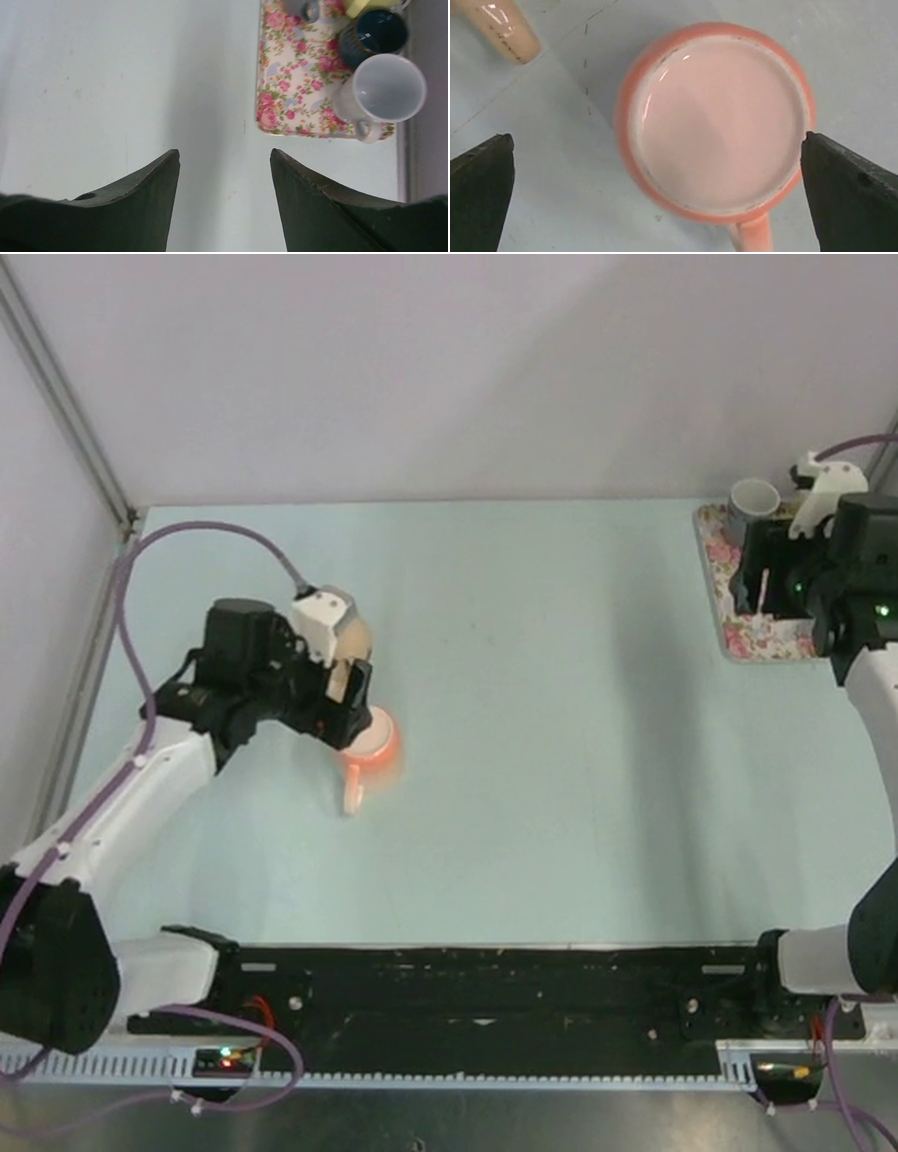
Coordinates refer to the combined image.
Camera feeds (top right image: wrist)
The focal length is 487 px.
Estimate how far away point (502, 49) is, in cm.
21.8
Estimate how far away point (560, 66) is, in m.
0.274
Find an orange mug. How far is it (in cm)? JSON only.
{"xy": [714, 120], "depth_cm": 19.1}
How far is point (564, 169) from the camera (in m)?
0.274
